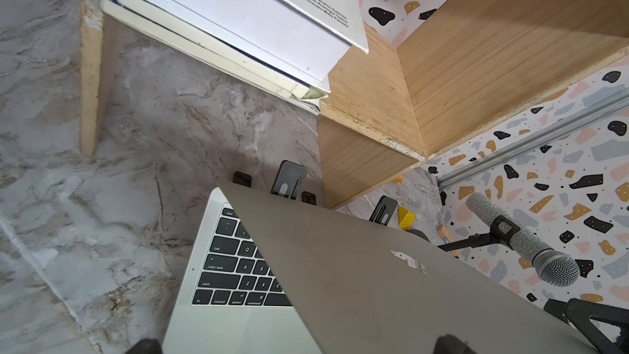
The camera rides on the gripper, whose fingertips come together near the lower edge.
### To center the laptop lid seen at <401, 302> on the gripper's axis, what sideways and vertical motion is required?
5.7 cm right, then 3.2 cm down

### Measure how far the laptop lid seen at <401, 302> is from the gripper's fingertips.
about 8.4 cm

